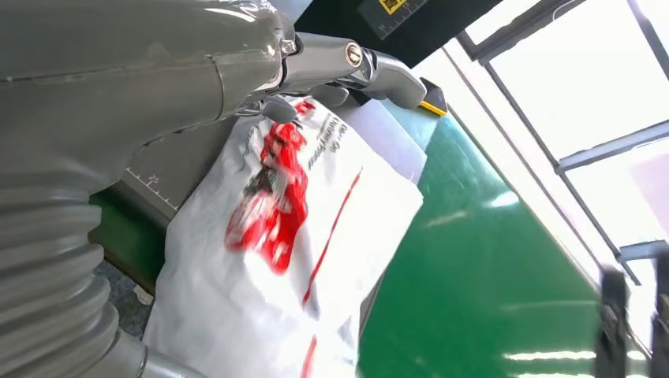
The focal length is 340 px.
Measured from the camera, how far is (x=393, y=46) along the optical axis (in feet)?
1.364

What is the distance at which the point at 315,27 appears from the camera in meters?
0.437

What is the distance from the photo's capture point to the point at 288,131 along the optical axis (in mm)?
298
